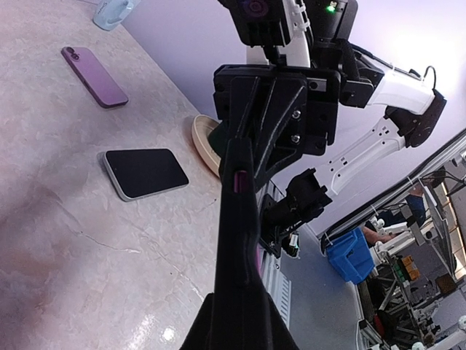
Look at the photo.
TCP to the purple phone, side/vertical/depth components?
(a) 10 in to the left, 4 in down, 13 in forward
(b) 10 in to the left, 4 in up, 13 in forward
(c) 10 in to the right, 4 in down, 13 in forward
(d) 10 in to the right, 4 in up, 13 in forward
Answer: (b) 10 in to the left, 4 in up, 13 in forward
